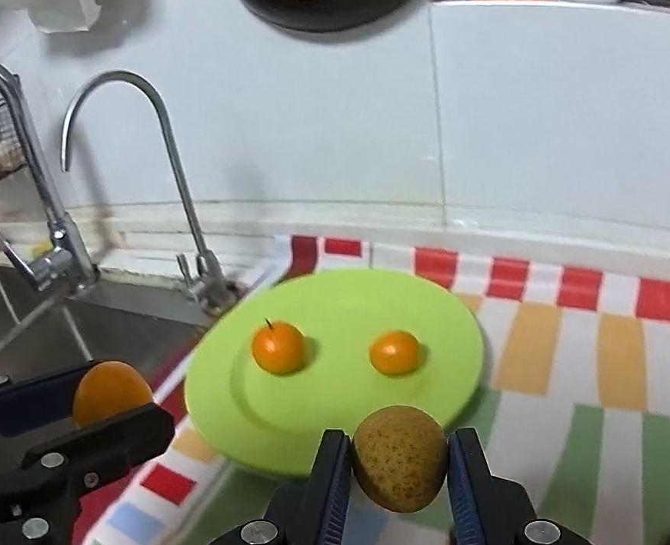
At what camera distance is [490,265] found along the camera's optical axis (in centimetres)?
40.8

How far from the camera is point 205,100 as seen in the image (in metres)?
0.484

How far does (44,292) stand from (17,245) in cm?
30.8

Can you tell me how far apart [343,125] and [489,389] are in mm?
270

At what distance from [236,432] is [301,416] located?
46 mm

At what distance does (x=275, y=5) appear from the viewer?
363mm

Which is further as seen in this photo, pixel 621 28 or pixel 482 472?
pixel 621 28

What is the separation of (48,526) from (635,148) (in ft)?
1.366

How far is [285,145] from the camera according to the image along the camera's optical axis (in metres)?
0.470

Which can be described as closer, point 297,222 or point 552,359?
point 552,359

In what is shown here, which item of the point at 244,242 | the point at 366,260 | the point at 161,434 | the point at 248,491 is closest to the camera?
the point at 161,434

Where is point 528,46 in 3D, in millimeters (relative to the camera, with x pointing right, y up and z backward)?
(144, 181, -319)

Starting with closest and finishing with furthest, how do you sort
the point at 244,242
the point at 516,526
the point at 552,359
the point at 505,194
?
the point at 516,526
the point at 552,359
the point at 505,194
the point at 244,242

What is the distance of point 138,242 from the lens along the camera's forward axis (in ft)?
2.083

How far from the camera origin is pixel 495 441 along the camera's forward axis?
0.870ft

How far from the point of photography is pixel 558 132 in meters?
0.343

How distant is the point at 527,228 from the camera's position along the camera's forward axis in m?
0.399

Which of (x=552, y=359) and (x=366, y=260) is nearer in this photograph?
(x=552, y=359)

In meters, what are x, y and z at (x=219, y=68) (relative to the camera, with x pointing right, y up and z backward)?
(-0.125, 0.212, -0.454)

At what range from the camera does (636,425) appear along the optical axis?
9.71 inches

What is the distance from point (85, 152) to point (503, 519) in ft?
2.346

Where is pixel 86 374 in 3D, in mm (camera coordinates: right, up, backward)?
(-91, -34, -153)

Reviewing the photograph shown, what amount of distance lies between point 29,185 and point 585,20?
89.8 centimetres
